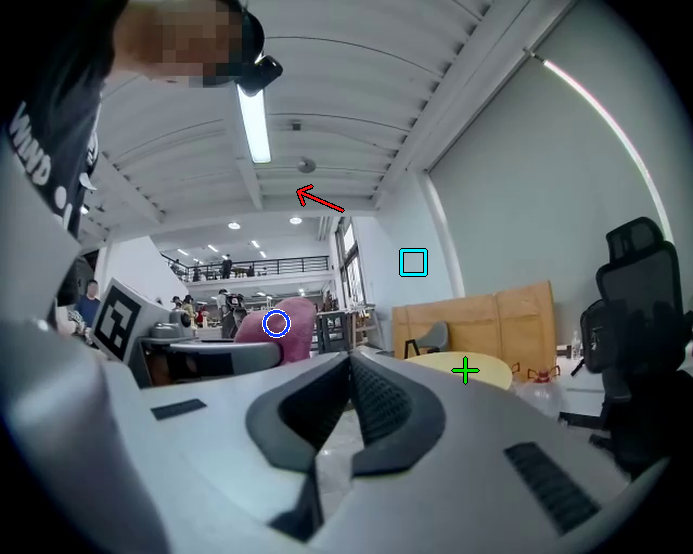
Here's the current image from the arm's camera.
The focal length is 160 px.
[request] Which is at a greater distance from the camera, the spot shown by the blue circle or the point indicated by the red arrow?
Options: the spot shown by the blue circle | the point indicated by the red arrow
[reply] the point indicated by the red arrow
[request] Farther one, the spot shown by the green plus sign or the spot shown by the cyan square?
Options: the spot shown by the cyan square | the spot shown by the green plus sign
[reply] the spot shown by the cyan square
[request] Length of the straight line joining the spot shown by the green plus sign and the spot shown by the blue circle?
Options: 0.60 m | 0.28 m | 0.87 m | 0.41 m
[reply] 0.87 m
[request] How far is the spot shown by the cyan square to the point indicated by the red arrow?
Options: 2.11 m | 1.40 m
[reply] 2.11 m
